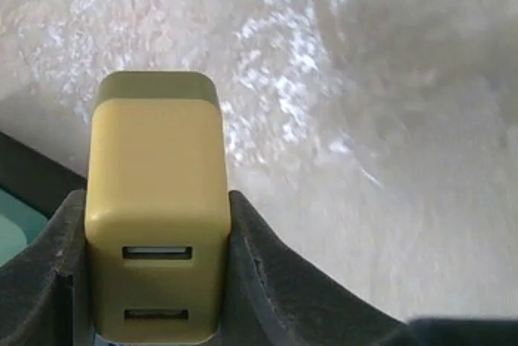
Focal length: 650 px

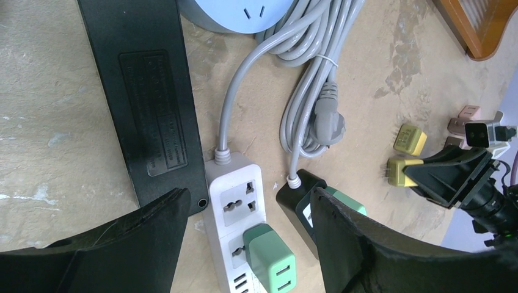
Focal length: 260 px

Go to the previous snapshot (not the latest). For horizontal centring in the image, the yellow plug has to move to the right.
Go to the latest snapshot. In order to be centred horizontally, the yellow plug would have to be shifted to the left.
